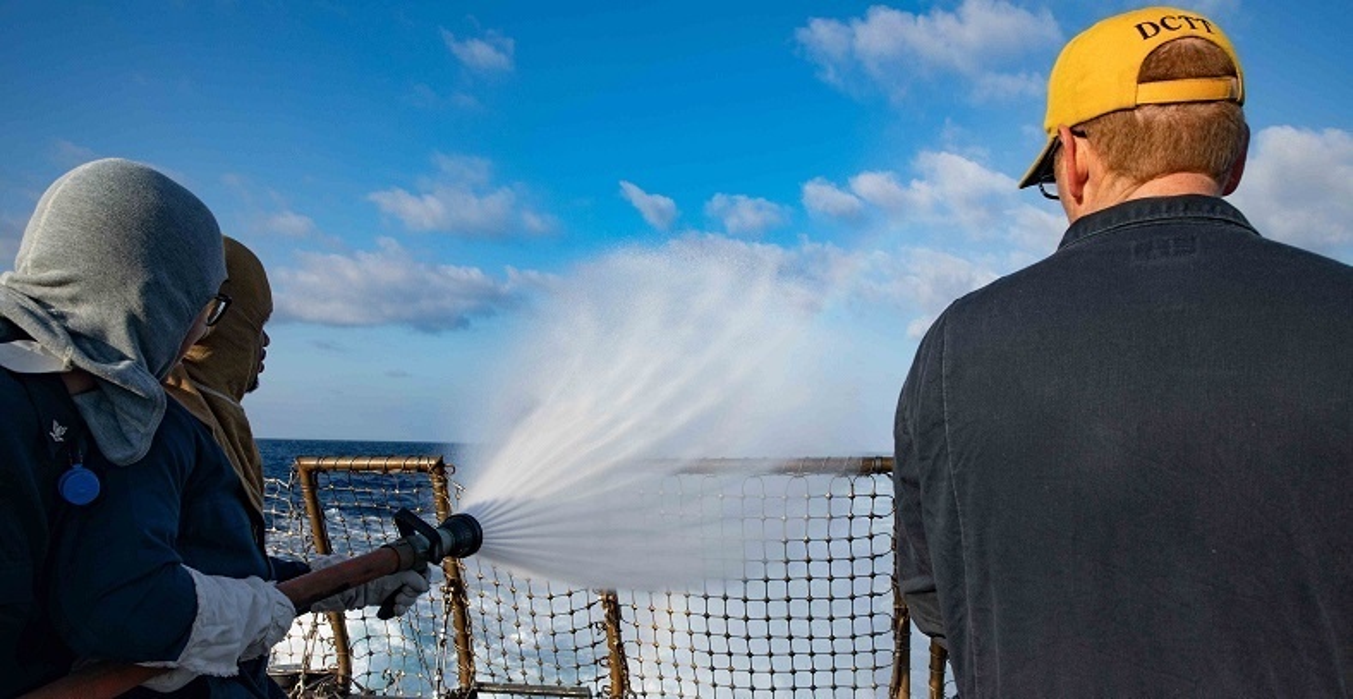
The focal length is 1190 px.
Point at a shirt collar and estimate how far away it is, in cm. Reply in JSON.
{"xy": [1154, 215], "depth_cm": 122.3}
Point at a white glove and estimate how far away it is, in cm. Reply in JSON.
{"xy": [375, 589], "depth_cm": 199.8}
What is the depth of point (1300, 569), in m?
1.11
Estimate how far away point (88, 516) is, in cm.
132.6
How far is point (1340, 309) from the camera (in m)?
1.11
